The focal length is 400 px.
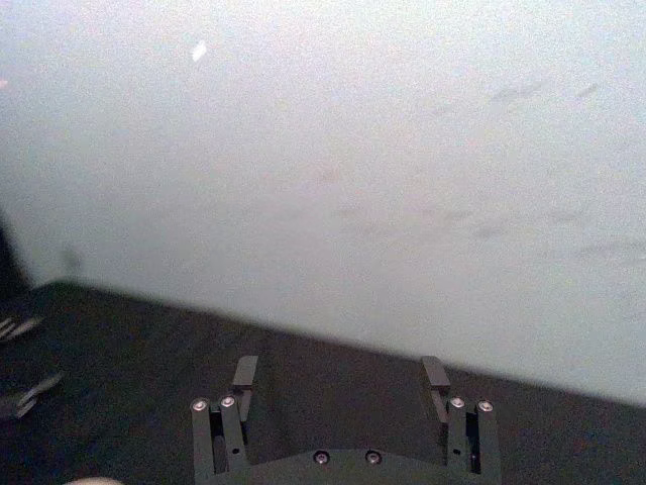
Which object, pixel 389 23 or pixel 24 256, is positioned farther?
pixel 24 256

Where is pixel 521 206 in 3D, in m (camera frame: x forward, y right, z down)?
(0.338, 0.171, -0.031)

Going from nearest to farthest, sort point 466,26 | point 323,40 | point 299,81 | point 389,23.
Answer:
point 466,26 < point 389,23 < point 323,40 < point 299,81

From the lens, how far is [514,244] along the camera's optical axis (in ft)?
1.16

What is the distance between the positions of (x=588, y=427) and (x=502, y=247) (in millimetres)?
176

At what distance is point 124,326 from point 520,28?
24.57 inches

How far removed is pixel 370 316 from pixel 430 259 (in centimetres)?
11.5

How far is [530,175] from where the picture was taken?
323 millimetres

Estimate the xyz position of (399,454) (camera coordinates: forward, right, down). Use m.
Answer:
(0.356, 0.070, 0.191)

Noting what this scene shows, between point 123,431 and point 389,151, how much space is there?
40.6cm

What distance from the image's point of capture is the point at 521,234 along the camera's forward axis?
0.35 m

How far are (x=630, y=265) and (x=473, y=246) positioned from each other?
121 mm

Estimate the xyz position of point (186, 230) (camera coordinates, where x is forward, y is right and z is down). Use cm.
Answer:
(56.4, -19.2, -1.7)

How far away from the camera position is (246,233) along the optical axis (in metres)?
0.51

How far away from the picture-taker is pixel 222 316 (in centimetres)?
59.0

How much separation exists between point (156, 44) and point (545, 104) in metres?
0.40

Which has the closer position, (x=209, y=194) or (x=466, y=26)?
(x=466, y=26)

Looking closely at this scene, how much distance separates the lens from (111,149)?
0.56 metres

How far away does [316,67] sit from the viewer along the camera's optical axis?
1.198ft

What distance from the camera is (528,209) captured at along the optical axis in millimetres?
336

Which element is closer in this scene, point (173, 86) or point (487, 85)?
point (487, 85)

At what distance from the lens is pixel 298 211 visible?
45.4 centimetres

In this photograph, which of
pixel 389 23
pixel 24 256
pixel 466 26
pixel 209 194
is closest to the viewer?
pixel 466 26
